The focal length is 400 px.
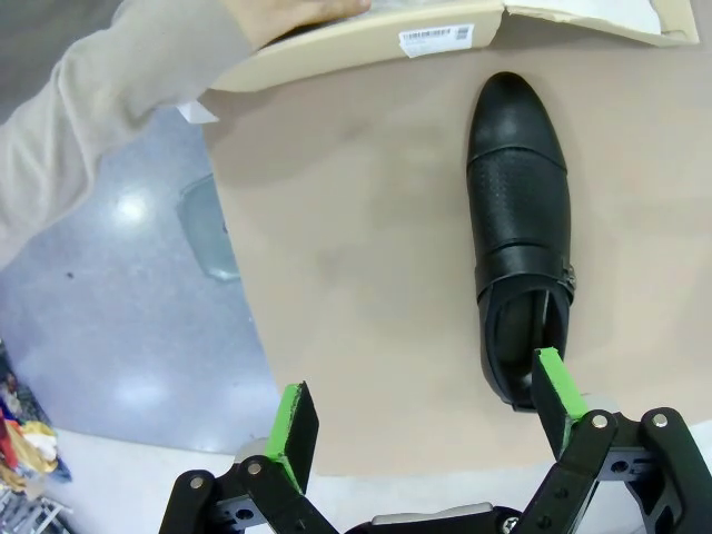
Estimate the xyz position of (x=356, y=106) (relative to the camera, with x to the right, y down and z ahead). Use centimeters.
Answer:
(-0.7, -15.6, 32.4)

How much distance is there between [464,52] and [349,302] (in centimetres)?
25.3

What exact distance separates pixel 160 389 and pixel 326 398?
1.619 metres

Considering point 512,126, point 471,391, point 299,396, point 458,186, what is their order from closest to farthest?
point 299,396 → point 512,126 → point 458,186 → point 471,391

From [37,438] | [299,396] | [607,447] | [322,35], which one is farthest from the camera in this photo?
[37,438]

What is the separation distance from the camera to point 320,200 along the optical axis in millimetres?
361

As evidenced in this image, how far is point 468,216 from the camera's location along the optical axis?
1.112 feet

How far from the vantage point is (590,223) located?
31.8 cm

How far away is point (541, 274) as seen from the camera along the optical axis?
269 millimetres

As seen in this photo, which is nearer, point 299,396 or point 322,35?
point 299,396

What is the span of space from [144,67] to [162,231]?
136.4cm

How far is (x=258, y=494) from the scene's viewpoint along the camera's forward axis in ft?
0.274

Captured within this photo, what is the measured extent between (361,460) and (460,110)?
40.2cm

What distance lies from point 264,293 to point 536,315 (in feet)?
0.871

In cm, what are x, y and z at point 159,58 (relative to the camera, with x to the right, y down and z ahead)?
(-12.2, -13.6, 19.2)

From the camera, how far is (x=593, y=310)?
345 mm

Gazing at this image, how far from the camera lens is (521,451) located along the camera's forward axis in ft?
1.368

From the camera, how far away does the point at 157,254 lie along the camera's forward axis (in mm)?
1437

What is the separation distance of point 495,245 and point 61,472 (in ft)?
11.400

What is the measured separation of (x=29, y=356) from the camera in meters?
1.907

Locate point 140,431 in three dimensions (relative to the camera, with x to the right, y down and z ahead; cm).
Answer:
(-122.9, 79.6, 188.2)

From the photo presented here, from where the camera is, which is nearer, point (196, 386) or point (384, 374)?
point (384, 374)

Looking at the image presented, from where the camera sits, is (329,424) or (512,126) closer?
(512,126)
